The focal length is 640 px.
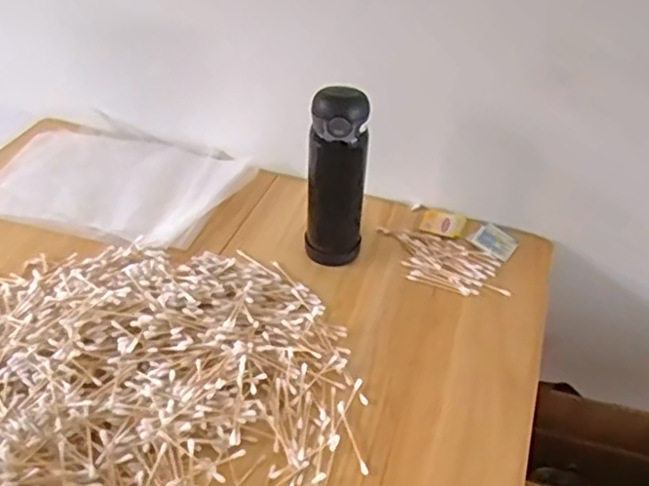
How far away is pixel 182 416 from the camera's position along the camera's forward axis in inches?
22.11

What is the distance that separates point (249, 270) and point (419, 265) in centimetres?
19.9

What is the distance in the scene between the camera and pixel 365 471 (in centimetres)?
56.5

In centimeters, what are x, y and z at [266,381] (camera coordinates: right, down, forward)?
(-5.6, 13.3, 61.4)

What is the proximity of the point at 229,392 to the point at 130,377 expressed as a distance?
9.3 cm

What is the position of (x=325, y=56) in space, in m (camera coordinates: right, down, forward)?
(0.002, -0.215, 0.732)

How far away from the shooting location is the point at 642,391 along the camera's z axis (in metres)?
0.920

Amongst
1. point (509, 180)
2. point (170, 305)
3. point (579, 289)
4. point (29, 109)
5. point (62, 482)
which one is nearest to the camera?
point (62, 482)

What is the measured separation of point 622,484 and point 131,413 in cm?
61.8

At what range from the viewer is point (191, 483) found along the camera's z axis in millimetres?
535

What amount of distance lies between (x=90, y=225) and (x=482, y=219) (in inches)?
19.25

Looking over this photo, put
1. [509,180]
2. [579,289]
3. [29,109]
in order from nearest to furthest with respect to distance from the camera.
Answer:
[509,180]
[579,289]
[29,109]

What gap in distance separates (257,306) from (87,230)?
0.254 m

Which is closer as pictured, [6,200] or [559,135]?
[559,135]

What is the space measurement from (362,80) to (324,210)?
0.159 metres

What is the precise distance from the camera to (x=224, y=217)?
80.1 centimetres

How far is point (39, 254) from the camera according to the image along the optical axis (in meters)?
0.730

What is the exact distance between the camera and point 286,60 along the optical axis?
0.763 m

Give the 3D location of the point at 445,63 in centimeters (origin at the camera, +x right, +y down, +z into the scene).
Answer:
(12.6, -18.7, 66.3)

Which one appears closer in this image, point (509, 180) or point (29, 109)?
point (509, 180)

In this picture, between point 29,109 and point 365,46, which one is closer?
point 365,46

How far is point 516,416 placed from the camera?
616mm

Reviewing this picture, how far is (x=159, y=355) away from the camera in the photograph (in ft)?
2.000
